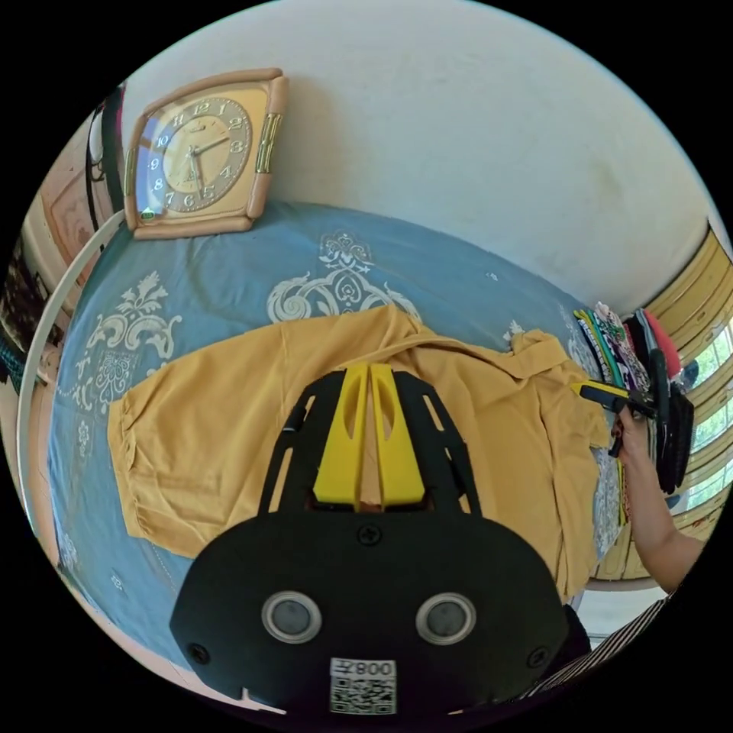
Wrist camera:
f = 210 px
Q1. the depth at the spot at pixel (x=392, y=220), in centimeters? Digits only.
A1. 49.9

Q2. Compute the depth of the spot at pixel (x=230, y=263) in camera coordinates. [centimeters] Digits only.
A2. 32.5

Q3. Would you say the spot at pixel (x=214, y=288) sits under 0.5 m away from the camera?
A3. yes

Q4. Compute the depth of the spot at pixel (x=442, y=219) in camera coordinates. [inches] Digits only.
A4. 20.0

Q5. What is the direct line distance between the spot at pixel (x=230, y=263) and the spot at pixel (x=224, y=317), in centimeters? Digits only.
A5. 13.1

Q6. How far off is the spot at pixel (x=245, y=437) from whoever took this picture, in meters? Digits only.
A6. 0.225

